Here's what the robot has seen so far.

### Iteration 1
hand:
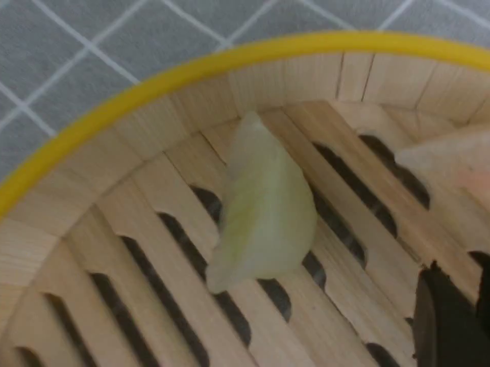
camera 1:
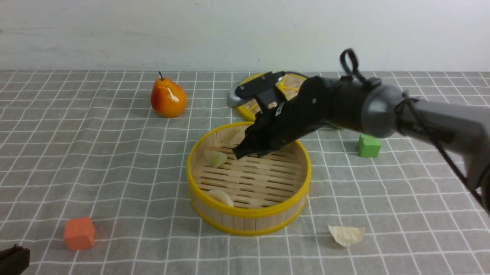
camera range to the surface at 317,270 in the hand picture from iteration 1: 17.0 cm
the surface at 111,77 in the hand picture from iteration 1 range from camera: 23.3 cm

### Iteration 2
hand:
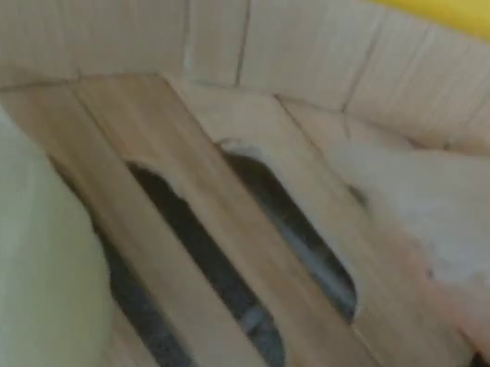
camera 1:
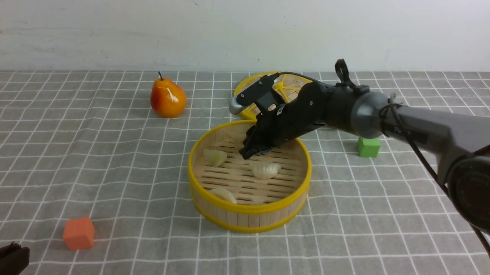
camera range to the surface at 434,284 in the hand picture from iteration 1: 9.8 cm
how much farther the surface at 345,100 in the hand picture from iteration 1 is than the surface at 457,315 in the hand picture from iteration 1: 10.9 cm
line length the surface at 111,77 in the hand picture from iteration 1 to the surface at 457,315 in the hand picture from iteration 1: 19.7 cm
